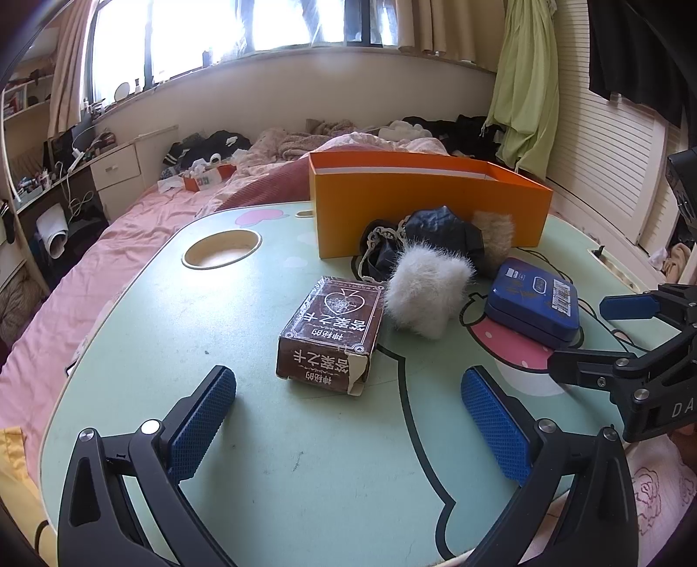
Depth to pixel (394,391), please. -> 11.5cm.
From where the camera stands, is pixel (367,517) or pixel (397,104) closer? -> Pixel (367,517).
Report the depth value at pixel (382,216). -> 18.6cm.
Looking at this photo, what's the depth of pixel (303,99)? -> 100.5cm.
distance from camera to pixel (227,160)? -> 93.1cm.
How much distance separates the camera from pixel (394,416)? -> 10.5cm.
